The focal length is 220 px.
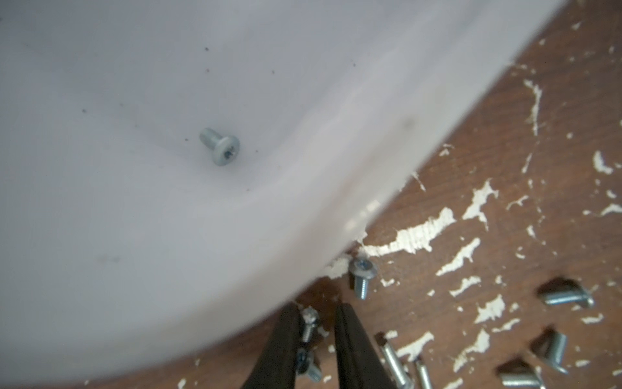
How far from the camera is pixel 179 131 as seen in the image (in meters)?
0.079

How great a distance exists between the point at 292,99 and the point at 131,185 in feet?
0.220

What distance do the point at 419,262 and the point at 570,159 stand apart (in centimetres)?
7.8

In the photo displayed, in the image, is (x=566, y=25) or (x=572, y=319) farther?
(x=572, y=319)

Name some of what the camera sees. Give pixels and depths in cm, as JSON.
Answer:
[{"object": "single screw", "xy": [220, 146], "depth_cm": 7.5}]

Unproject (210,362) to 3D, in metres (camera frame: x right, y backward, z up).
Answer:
(-0.046, -0.096, -0.071)

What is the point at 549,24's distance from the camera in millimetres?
87

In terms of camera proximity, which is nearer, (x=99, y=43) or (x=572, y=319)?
(x=99, y=43)

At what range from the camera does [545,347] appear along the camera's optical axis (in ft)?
0.352

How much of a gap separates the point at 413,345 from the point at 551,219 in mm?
83

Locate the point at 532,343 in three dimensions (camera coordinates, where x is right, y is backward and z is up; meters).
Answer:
(0.108, -0.108, -0.071)

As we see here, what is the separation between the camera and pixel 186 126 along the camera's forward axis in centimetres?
7.9

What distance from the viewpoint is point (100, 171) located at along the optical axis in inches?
3.12

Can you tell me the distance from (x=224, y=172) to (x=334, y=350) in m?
0.088

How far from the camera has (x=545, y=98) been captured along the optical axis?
91mm

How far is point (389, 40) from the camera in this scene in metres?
0.081

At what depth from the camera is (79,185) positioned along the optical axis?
3.13 inches
